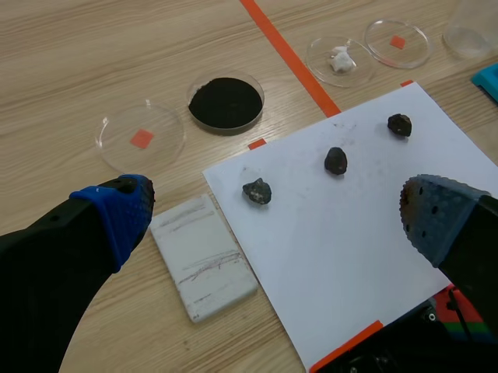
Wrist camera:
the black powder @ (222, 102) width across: 8 cm
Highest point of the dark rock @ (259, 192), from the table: 2 cm
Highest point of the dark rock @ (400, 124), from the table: 2 cm
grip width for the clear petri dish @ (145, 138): 9 cm
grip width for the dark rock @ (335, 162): 2 cm
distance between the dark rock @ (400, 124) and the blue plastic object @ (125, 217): 33 cm
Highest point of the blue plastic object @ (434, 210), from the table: 21 cm
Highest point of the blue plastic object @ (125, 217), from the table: 20 cm
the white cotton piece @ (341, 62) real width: 3 cm
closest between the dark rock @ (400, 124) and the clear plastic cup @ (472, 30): the dark rock
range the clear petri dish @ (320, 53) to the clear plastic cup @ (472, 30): 21 cm
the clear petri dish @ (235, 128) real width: 9 cm
